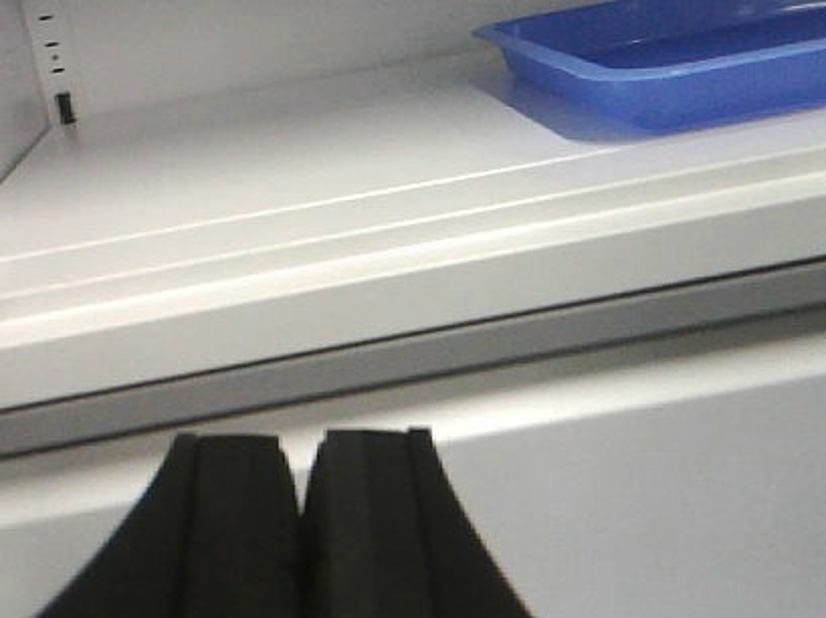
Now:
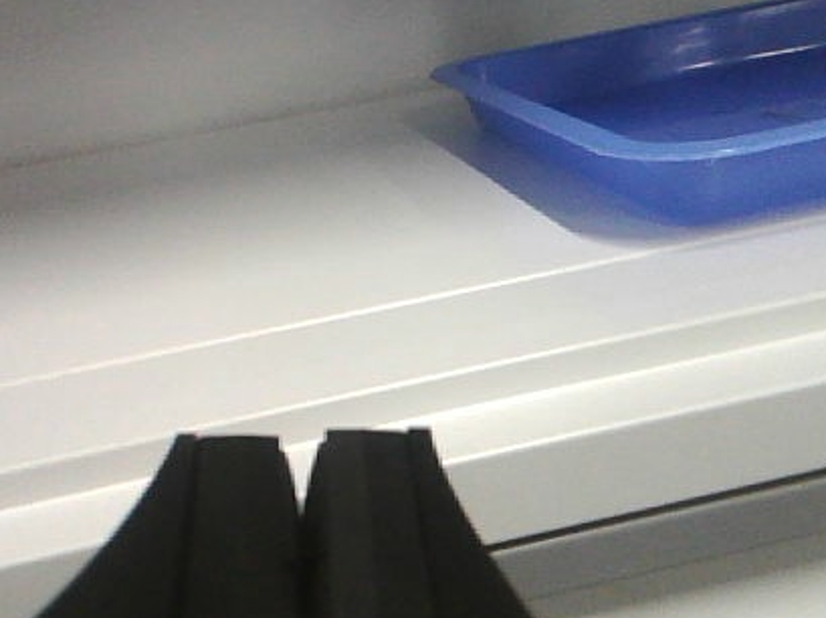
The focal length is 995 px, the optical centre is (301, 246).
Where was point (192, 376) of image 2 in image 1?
[291, 222]
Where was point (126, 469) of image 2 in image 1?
[251, 267]
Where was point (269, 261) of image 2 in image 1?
[343, 163]
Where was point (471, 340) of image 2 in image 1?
[484, 197]
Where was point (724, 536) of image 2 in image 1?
[648, 320]
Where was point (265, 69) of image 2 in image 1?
[338, 34]
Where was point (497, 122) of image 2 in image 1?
[525, 69]
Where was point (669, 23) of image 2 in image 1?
out of view
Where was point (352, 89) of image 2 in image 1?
[411, 52]
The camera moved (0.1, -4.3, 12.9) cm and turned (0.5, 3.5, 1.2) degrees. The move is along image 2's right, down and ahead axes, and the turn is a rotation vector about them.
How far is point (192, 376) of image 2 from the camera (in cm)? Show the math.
Match in image 1: (291, 222)
Lens distortion: small
Without the rotation = (291, 222) rotated by (-0.5, -3.5, -1.2) degrees = (230, 231)
Parallax in y = 231 − 376 = -145 px
Pixels from centre = 231 − 246 = -15 px
Depth = (focal length × move down − pixels from centre × move ahead) ÷ parallax = (995 × (-4.3) − (-15) × 12.9) ÷ (-145) = (-4278.5 − (-193.5)) ÷ (-145) = -4085 ÷ (-145) = 28.2 cm
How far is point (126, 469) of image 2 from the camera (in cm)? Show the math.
Match in image 1: (251, 267)
Lens distortion: small
Without the rotation = (251, 267) rotated by (-0.5, -3.5, -1.2) degrees = (190, 278)
Parallax in y = 278 − 469 = -191 px
Pixels from centre = 278 − 246 = 32 px
Depth = (focal length × move down − pixels from centre × move ahead) ÷ parallax = (995 × (-4.3) − 32 × 12.9) ÷ (-191) = (-4278.5 − 412.8) ÷ (-191) = -4691.3 ÷ (-191) = 24.6 cm
